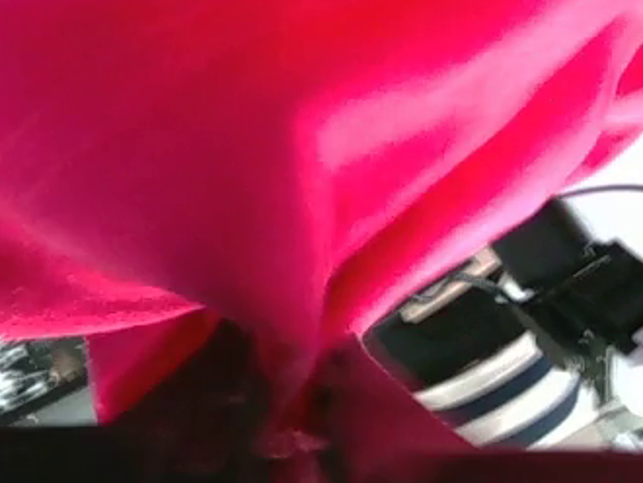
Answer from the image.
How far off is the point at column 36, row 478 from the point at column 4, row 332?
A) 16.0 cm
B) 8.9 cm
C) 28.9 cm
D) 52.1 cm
B)
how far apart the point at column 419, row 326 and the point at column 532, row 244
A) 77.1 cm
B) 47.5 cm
A)
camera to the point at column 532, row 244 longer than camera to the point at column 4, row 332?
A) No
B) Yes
B)
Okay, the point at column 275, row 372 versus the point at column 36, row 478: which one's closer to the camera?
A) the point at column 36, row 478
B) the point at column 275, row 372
A)
